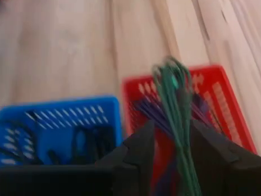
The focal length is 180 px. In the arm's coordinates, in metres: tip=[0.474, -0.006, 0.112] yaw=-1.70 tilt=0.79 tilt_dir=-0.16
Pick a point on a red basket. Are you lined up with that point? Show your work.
Red basket: at (225, 106)
Where the gripper would land if lowered straight down: (161, 152)
Offset right in the image ≈ 0.067 m
Offset up in the image ≈ 0.043 m
Image right, in the arm's axes = (cos(yaw), sin(yaw)) = (cos(-1.70), sin(-1.70)) = (-0.129, -0.992)
Image up, in the arm's axes = (-sin(yaw), cos(yaw)) = (0.992, -0.129)
Move = offset right * image right + offset up * image up = 0.067 * (-0.129, -0.992) + 0.043 * (0.992, -0.129) = (0.034, -0.072) m
Goal = tip + move = (0.474, -0.006) + (0.034, -0.072) = (0.508, -0.078) m
Distance to move = sqrt(0.034^2 + (-0.072)^2) = 0.080 m
Lined up (within 0.02 m)? 0.080 >= 0.02, so no
